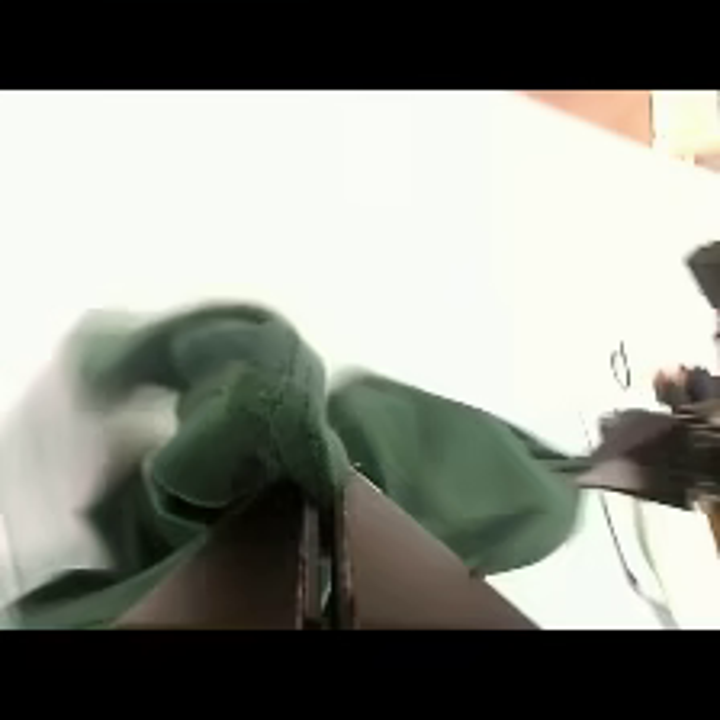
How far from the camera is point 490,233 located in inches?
33.82

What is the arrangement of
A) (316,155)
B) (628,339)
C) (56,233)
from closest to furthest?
(56,233) < (316,155) < (628,339)

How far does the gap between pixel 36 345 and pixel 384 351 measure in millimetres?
315

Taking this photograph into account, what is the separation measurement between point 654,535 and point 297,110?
2.252ft

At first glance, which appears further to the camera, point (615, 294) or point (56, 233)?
point (615, 294)

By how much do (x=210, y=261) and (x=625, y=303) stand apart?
2.414ft

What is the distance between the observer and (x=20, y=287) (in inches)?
17.48

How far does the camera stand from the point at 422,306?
0.732 m

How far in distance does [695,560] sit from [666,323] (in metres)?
0.367

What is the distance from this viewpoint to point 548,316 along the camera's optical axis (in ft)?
2.997

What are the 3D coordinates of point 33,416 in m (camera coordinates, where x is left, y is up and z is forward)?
(0.167, -0.024, 0.428)

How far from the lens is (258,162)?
603 millimetres

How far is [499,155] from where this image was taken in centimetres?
92.4

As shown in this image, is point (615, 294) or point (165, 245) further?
point (615, 294)

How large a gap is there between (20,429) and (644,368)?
896 millimetres

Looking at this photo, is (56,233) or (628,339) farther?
(628,339)

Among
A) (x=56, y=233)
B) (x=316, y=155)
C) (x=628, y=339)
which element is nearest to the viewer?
(x=56, y=233)

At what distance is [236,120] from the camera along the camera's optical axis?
59.3cm

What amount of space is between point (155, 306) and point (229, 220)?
0.331ft

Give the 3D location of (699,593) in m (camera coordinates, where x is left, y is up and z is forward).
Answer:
(-0.478, -0.291, 1.016)

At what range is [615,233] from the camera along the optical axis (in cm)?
113.2

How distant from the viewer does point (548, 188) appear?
1002 millimetres

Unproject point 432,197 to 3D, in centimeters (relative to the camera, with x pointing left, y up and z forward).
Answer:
(-9.8, 17.8, 78.7)
